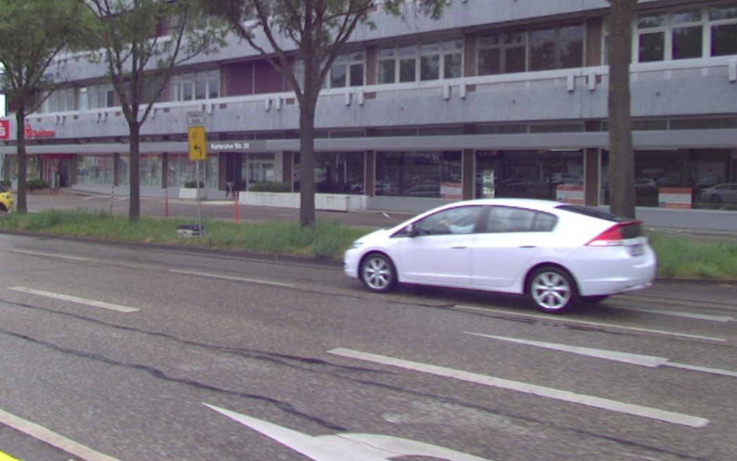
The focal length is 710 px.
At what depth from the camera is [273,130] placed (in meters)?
35.5

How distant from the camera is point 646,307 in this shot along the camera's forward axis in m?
8.96

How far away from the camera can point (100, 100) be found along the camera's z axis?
47703 millimetres

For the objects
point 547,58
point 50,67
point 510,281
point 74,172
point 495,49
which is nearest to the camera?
point 510,281

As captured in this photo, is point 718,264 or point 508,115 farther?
point 508,115

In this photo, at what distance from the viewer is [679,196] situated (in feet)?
141

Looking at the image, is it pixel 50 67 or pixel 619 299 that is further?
pixel 50 67

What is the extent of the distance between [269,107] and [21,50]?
13901 mm

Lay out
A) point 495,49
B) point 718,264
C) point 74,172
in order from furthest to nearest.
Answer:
point 74,172 → point 495,49 → point 718,264

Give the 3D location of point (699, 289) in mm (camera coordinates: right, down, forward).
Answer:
(3572, 600, 8649)

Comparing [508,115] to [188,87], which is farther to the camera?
[188,87]

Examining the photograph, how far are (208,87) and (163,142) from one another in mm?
5004

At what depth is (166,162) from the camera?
42.1 meters

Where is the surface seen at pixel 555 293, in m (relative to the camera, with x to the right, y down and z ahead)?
(2.26, 0.74, 9.48)

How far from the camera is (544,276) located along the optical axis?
9494 millimetres

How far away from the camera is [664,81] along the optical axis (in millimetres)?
27137

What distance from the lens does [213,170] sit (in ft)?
134

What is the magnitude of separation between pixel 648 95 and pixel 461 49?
10.2 metres

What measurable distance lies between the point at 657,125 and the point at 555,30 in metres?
5.19

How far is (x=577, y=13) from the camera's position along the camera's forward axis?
27.2 metres

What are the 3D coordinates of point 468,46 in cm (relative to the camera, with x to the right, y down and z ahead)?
(418, -764, 3099)

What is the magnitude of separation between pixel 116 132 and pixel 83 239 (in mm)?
24437

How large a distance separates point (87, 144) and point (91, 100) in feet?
10.2
